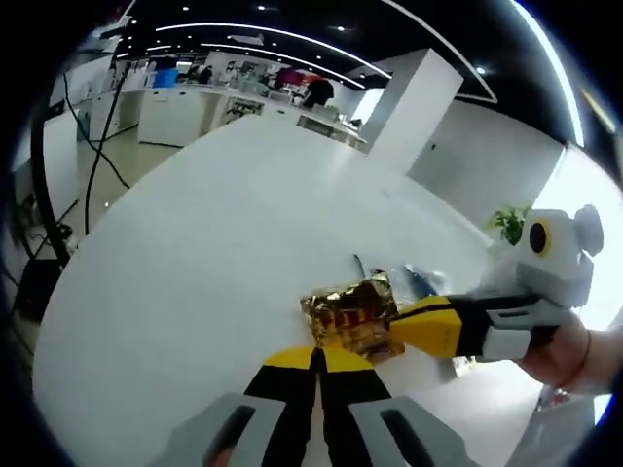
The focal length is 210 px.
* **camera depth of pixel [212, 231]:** 0.163 m
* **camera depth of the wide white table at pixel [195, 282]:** 0.122 m
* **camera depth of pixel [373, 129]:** 2.350 m
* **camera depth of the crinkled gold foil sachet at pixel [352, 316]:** 0.128 m
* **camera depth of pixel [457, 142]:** 2.291 m
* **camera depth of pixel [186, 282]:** 0.119 m
